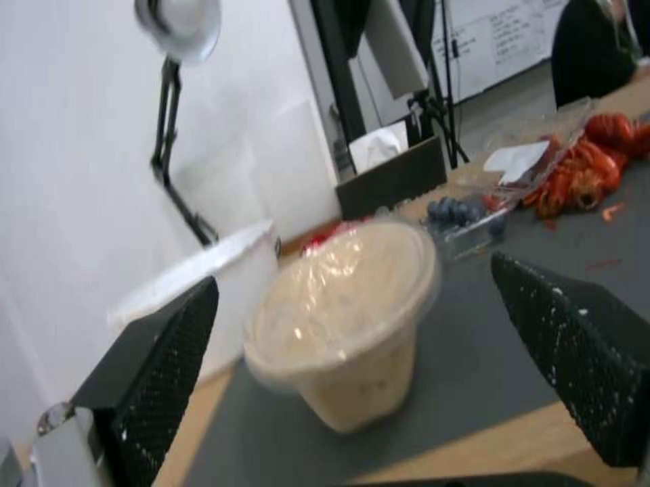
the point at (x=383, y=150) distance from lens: 718 millimeters.
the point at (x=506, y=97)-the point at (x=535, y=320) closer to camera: The point at (x=535, y=320).
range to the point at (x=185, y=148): 780 millimeters.
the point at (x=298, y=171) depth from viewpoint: 740 millimeters.
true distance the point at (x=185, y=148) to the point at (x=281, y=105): 241 millimeters.
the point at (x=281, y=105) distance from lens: 758 millimeters.
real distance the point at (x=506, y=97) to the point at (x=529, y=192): 2718 millimeters.
